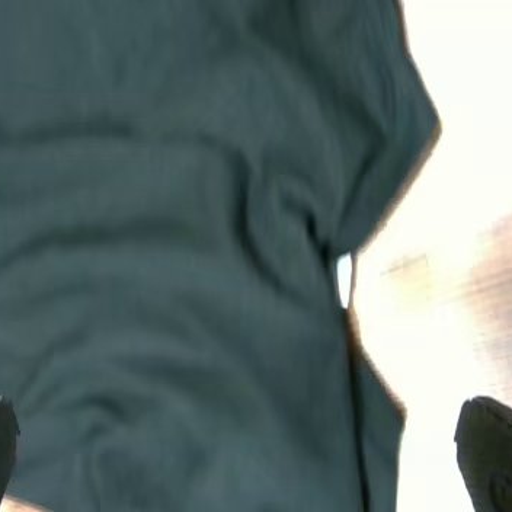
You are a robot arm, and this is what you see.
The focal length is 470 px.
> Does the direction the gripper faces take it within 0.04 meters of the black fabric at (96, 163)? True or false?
False
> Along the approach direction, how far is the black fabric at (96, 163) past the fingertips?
Roughly 21.3 centimeters.
